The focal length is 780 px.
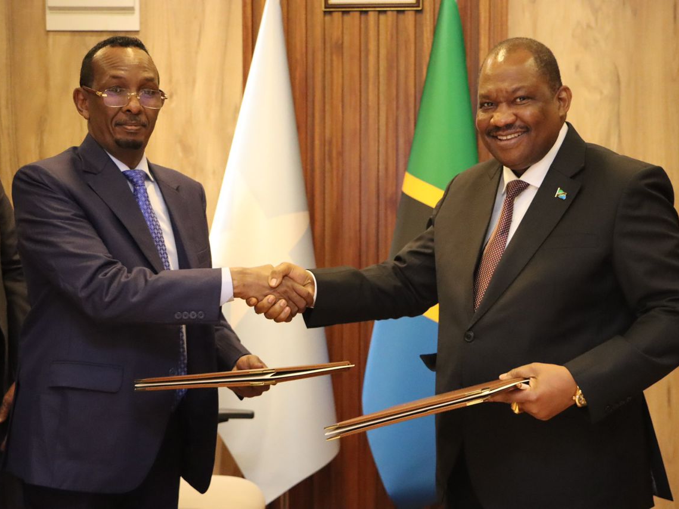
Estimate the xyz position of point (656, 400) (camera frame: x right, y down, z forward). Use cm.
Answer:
(143, 66, 346)

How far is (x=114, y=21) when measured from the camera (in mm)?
3610

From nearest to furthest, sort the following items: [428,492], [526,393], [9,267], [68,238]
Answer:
1. [526,393]
2. [68,238]
3. [9,267]
4. [428,492]

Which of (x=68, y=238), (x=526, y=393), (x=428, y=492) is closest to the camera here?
(x=526, y=393)

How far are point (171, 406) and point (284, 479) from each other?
1.27 m

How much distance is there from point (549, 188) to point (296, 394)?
1702 mm

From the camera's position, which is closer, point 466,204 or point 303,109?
point 466,204

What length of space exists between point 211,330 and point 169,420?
0.28 meters

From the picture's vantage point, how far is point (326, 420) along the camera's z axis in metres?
3.37

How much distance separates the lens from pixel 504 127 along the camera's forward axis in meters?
2.01

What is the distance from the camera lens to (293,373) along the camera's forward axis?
5.99 feet

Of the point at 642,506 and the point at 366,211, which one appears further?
the point at 366,211

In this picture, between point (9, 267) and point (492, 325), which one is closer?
point (492, 325)

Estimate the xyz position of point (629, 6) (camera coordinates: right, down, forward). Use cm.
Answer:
(129, -111, 343)

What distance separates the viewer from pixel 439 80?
329cm

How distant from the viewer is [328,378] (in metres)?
3.39

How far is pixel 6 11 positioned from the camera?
3.64 metres

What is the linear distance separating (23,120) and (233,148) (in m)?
1.10

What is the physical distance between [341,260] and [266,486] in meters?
1.07

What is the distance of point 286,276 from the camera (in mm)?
2328

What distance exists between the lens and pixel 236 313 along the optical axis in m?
3.28

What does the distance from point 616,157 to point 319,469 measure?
1979mm

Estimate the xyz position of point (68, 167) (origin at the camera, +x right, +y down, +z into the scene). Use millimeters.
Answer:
(-742, -239, 2139)
